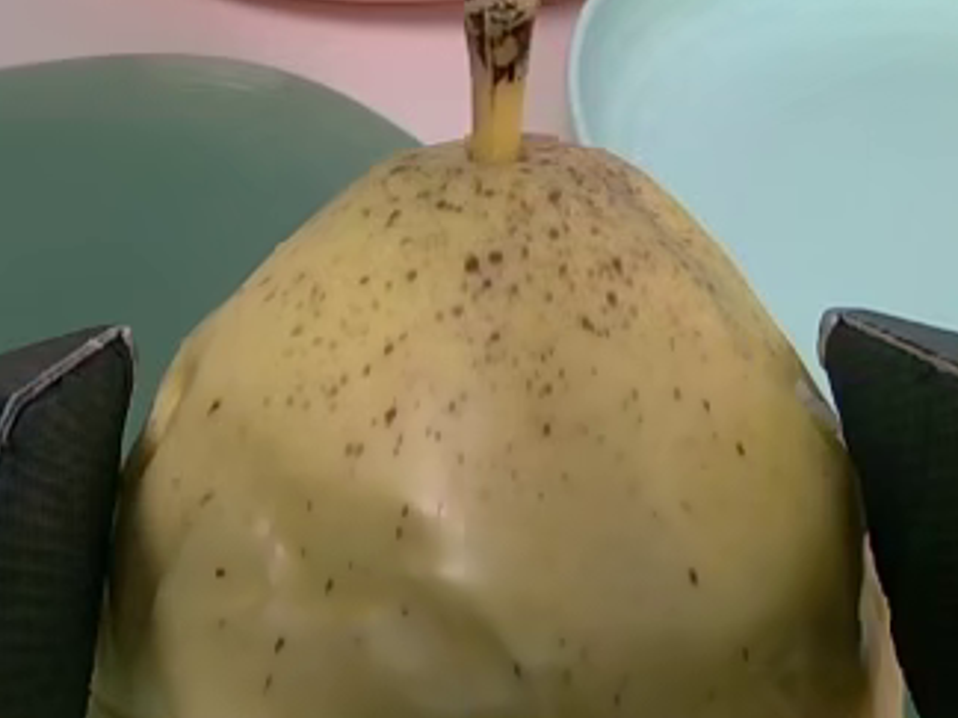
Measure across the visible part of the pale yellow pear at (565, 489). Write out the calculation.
Physical size ≈ 5.5 cm
Edges: (125, 489), (853, 489)
Size in pixels = 853 − 125 = 728 px
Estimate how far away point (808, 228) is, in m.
0.221
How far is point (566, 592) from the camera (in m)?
0.071
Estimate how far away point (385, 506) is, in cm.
7.4
